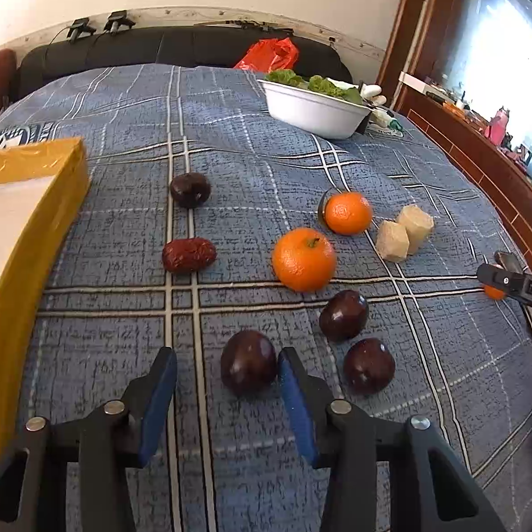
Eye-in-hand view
Would getting the yellow tray at (5, 294) to the dark fruit at (190, 190) involve moving it closer to the camera or farther from the camera? -> farther
For reaching the dark plum, does the red date go up or down in the picture? -> down
Quick one: the dark fruit at (190, 190) wider than 0.45 inches? Return a boolean. -> true
To reach the dark plum, does the yellow tray at (5, 294) need to go left or right, judging by the image? -> right
Relative to the photo, should the dark fruit at (190, 190) be pushed down or up so it arrives at the dark plum? -> down
